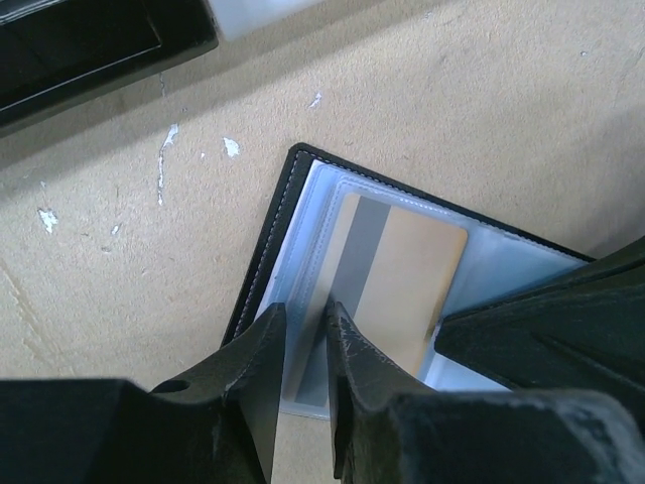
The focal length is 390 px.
**Compare the depth of the spot at pixel (469,149) and the spot at pixel (22,170). Which is farther?**
the spot at pixel (469,149)

**Find the depth of the spot at pixel (378,89). Give it in centimetres.**
15.3 centimetres

**For my depth test, please say which of the spot at pixel (584,281) and the spot at pixel (468,194) is the farther object.**
the spot at pixel (468,194)

**How much distance separates the camera from the spot at pixel (390,297)? Give it in centimetres.**
16.3 centimetres

**I need to know if the spot at pixel (237,154) is closer than 7 centimetres to the camera.**
no

